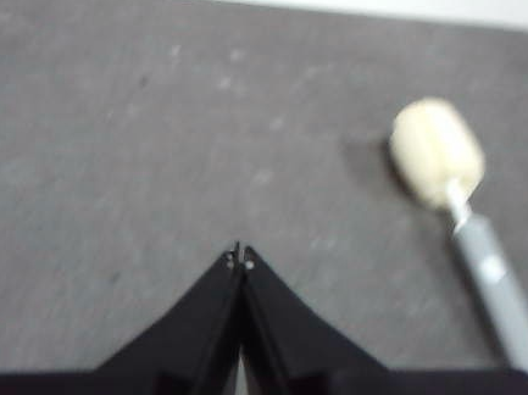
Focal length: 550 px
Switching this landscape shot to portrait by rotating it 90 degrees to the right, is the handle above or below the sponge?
Below.
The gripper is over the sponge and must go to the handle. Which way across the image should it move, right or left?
Right.
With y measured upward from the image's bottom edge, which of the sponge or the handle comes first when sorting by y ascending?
The handle.
